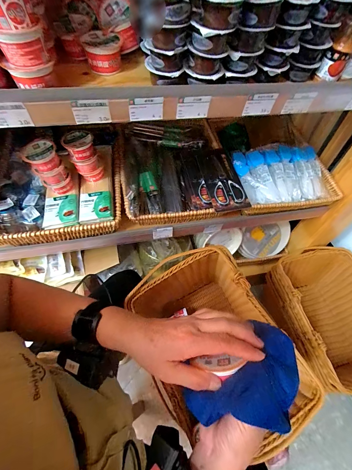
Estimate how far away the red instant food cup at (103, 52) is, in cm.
41.3
